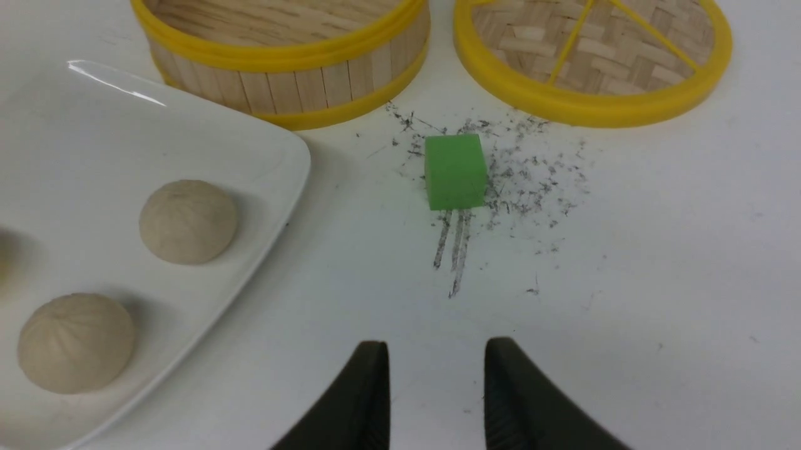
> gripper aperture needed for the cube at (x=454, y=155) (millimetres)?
37 millimetres
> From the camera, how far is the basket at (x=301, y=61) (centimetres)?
36.6 centimetres
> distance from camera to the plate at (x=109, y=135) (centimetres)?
40.0 centimetres
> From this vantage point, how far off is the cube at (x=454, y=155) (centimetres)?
34.9 centimetres
